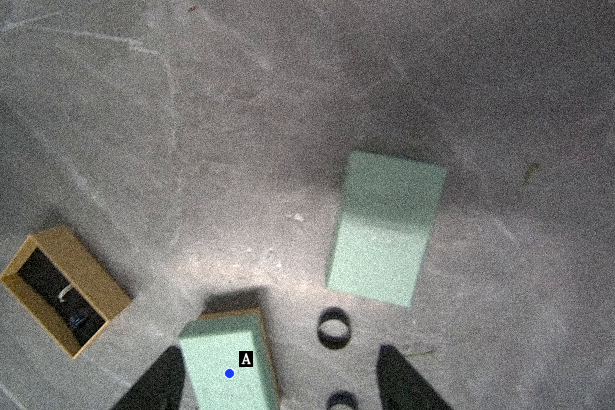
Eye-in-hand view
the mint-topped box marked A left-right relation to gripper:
Left
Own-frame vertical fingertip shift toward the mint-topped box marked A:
Down
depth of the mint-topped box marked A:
0.176m
